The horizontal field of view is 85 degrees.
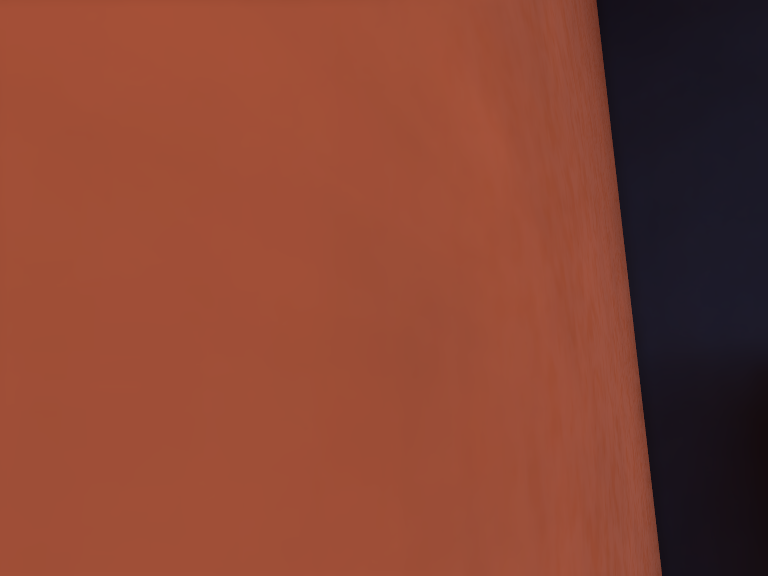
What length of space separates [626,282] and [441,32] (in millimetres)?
1600

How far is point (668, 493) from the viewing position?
1.59 m

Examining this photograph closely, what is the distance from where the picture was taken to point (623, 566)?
1.900 ft

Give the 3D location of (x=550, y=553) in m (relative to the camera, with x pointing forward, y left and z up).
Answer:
(0.262, -0.104, -0.165)

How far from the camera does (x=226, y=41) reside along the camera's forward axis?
87 mm

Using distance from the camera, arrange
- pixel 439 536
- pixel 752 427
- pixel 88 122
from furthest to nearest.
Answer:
pixel 752 427
pixel 439 536
pixel 88 122

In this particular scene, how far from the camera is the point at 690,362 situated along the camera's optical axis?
1.58 meters

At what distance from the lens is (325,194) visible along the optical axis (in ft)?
0.36

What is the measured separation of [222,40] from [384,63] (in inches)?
2.80

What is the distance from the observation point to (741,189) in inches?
59.87

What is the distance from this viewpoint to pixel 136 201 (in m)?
0.07

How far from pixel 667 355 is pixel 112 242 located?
6.359ft

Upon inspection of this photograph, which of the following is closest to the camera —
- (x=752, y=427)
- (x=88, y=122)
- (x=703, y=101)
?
(x=88, y=122)

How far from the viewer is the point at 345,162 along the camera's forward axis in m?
0.12

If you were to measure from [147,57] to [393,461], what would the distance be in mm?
113

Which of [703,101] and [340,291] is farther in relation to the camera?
[703,101]

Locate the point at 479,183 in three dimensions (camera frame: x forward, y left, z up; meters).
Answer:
(0.217, -0.049, 0.054)

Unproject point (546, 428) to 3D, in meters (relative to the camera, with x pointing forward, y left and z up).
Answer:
(0.285, -0.110, -0.095)

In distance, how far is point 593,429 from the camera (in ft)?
1.54

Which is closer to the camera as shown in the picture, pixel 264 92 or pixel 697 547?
pixel 264 92

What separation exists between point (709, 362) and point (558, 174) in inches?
61.04

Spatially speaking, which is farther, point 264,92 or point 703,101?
point 703,101

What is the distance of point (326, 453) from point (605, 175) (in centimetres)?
123.3
